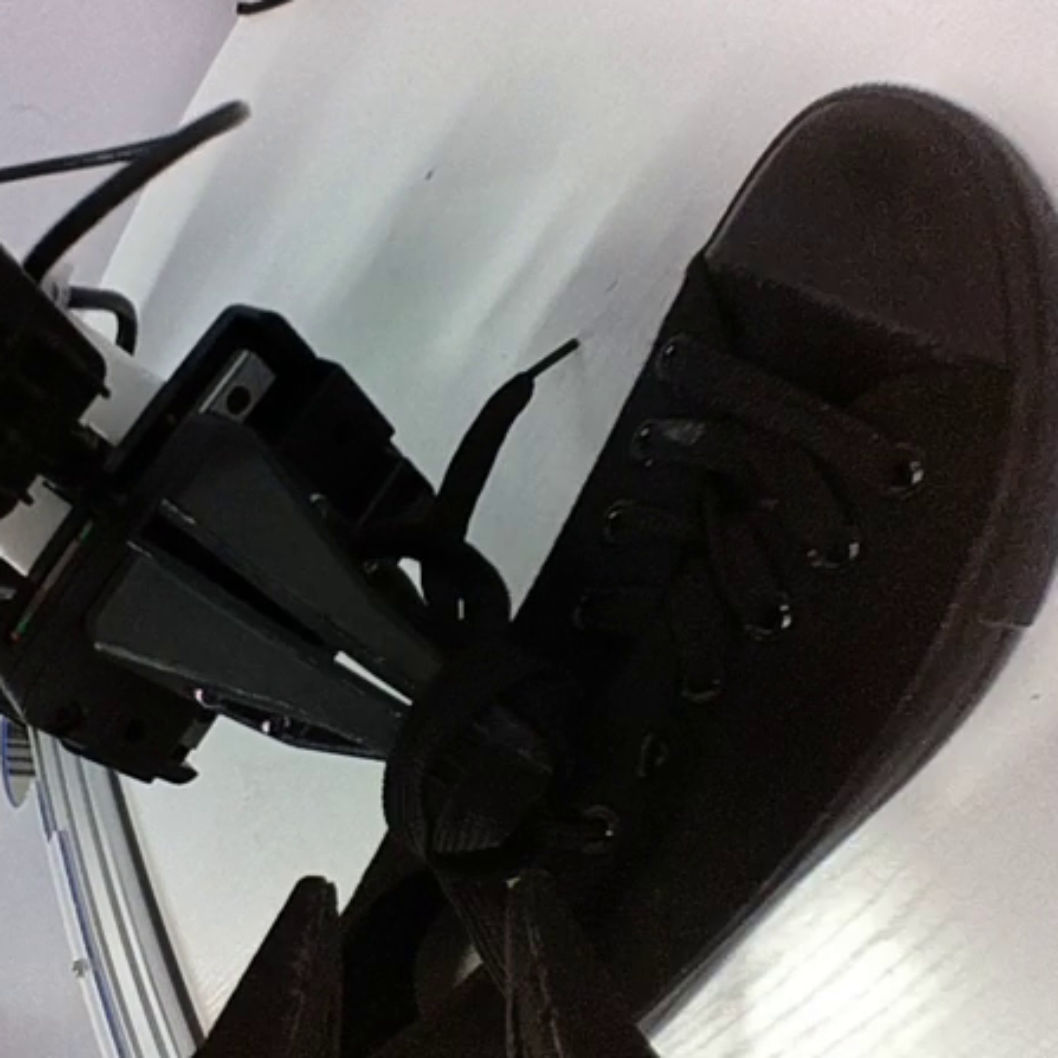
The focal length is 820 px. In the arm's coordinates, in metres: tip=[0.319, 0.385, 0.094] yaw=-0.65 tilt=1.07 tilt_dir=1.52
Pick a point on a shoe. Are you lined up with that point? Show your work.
Shoe: pixel (803, 555)
Going straight down, the gripper lands at: (674, 852)
Offset right in the picture ~ 0.031 m
Offset up in the picture ~ 0.048 m
Picture right, in the arm's axes = (cos(yaw), sin(yaw)) = (cos(-0.65), sin(-0.65)) = (0.796, -0.605)
Picture up, in the arm's axes = (-sin(yaw), cos(yaw)) = (0.605, 0.796)
Move = offset right * picture right + offset up * picture up = 0.031 * (0.796, -0.605) + 0.048 * (0.605, 0.796) = (0.054, 0.019) m
New position = tip + move = (0.319, 0.385) + (0.054, 0.019) = (0.373, 0.404) m
Length of the move = sqrt(0.054**2 + 0.019**2) = 0.057 m
Lined up (within 0.02 m)? 0.057 >= 0.02, so no
